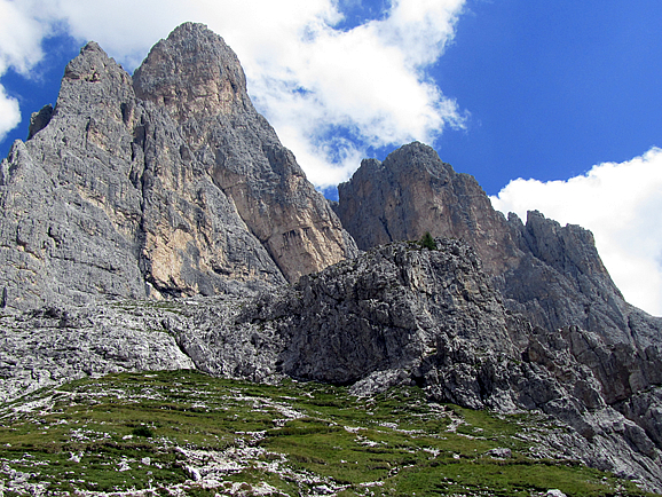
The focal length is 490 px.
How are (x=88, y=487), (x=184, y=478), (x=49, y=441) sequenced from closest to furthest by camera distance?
(x=88, y=487), (x=184, y=478), (x=49, y=441)

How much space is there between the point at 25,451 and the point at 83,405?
36926 millimetres

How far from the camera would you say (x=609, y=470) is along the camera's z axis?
199ft

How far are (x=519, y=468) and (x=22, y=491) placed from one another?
143 ft

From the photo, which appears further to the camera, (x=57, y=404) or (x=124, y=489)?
(x=57, y=404)

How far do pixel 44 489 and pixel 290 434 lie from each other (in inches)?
1603

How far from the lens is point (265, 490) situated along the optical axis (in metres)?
30.6

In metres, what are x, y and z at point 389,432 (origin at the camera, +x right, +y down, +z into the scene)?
(8.56, 26.64, 68.63)

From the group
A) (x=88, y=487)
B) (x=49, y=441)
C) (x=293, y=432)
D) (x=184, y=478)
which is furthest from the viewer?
(x=293, y=432)

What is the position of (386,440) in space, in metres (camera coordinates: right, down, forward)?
(7.26, 25.03, 61.73)

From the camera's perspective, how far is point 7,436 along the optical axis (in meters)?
43.4

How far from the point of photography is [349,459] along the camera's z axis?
48.1 m

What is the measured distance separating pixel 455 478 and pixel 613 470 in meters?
34.3

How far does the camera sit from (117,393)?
78945mm

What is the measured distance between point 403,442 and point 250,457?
2544cm

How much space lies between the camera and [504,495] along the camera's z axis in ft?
121

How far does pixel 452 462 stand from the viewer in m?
49.9

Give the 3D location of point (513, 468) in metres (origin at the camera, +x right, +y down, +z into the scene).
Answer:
(18.65, 22.55, 47.94)

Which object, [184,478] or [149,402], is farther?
[149,402]

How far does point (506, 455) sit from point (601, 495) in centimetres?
1873

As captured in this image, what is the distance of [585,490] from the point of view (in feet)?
129

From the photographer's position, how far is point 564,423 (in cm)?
7607
